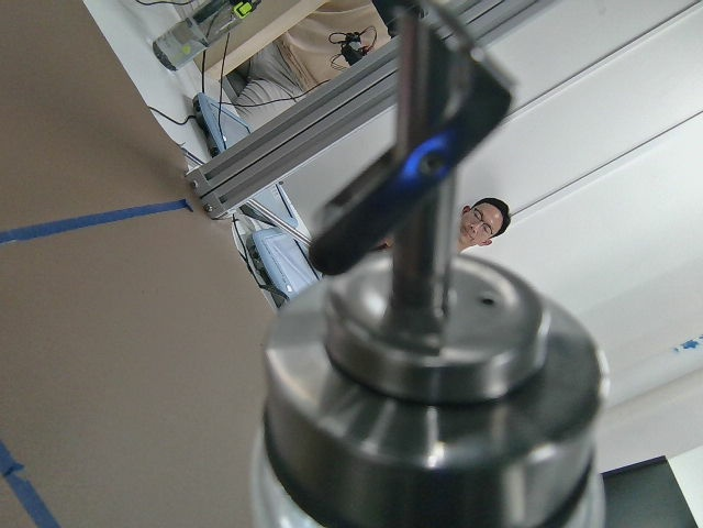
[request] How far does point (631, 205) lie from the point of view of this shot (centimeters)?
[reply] 231.8
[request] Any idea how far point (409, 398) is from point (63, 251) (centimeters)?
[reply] 35.0
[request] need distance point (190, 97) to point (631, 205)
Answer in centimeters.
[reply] 204.2
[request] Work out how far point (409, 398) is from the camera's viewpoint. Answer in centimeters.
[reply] 12.5
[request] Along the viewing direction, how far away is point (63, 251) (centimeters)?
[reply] 38.3
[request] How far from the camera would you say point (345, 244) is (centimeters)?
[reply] 13.0
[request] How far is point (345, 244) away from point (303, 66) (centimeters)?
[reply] 157.4
